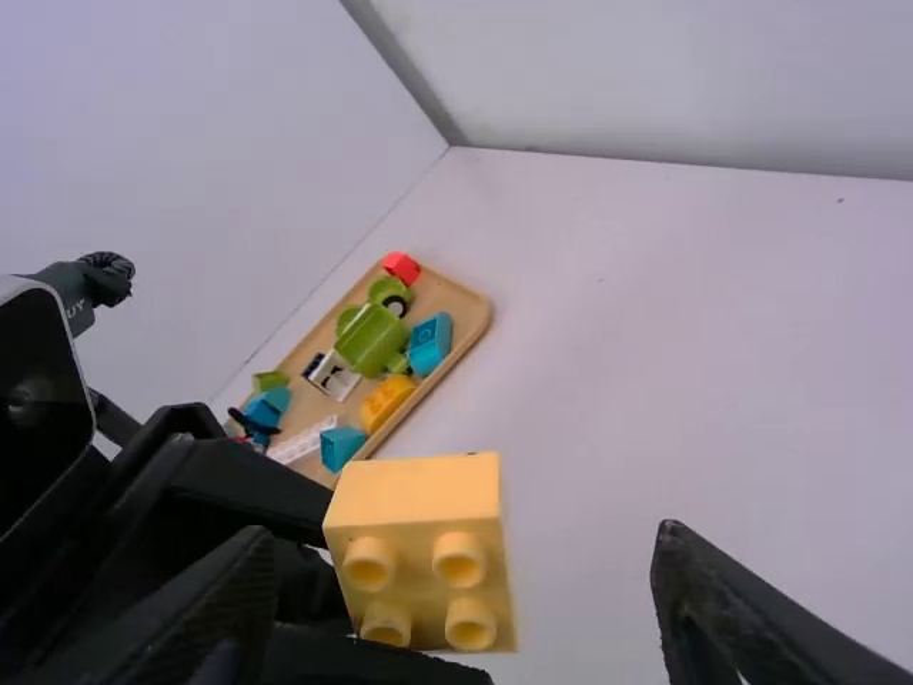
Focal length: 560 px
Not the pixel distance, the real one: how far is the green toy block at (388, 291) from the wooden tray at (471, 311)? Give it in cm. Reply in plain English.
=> 12 cm or so.
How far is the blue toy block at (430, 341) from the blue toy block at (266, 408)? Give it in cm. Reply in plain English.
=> About 24 cm, straight-line.
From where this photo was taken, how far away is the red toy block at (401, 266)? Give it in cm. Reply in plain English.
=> It's 62 cm away.
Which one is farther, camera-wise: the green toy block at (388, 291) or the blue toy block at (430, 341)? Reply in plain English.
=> The more distant is the green toy block.
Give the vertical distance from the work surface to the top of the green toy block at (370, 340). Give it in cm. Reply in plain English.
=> Its top is 6 cm up.
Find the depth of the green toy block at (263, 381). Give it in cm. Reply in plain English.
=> It's about 67 cm away.
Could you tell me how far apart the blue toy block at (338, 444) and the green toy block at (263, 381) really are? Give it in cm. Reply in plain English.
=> About 23 cm.
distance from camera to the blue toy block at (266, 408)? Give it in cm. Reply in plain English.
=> 62 cm from the camera.
